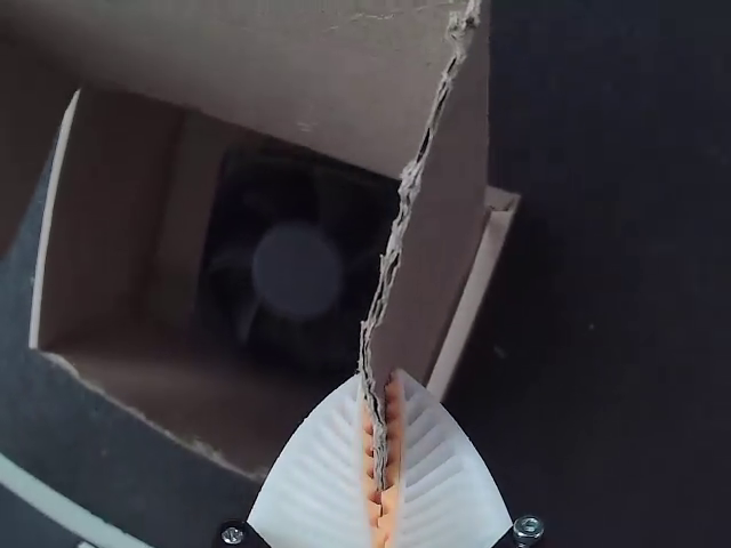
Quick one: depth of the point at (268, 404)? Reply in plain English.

The distance between the lens and the point at (268, 404) is 27.5 centimetres.

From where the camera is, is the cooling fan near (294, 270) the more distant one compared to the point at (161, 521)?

no

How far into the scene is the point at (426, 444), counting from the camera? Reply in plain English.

The point at (426, 444) is at a depth of 12.2 centimetres.

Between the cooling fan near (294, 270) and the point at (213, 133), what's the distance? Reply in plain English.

From the cooling fan near (294, 270) to the point at (213, 133) it is 8.2 centimetres.

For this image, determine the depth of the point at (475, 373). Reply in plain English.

The distance from the camera to the point at (475, 373) comes out to 28.6 centimetres.

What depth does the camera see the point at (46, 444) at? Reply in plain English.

From the lens, the point at (46, 444) is about 36.9 centimetres away.

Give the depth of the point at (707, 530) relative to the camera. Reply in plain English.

Along the camera's viewing axis, the point at (707, 530) is 26.6 centimetres out.

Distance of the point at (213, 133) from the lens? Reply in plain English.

The distance from the camera to the point at (213, 133) comes out to 29.4 centimetres.

